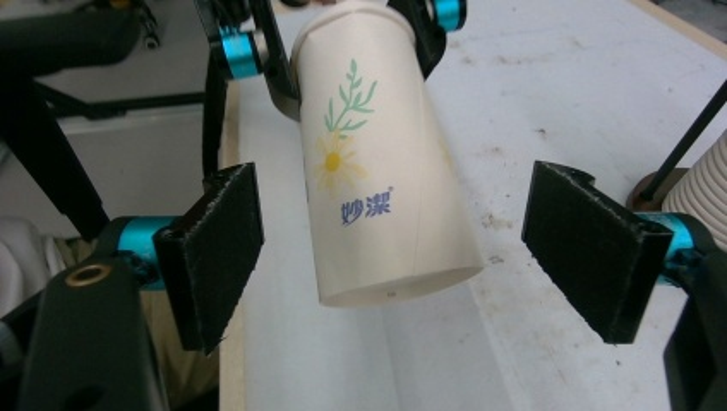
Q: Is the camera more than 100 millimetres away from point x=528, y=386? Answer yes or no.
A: yes
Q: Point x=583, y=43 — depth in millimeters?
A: roughly 420 millimetres
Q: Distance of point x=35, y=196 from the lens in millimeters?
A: roughly 1128 millimetres
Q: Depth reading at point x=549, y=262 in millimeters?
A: roughly 80 millimetres
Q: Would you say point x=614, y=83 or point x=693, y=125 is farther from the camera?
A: point x=614, y=83
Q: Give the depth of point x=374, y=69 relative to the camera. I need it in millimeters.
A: roughly 113 millimetres
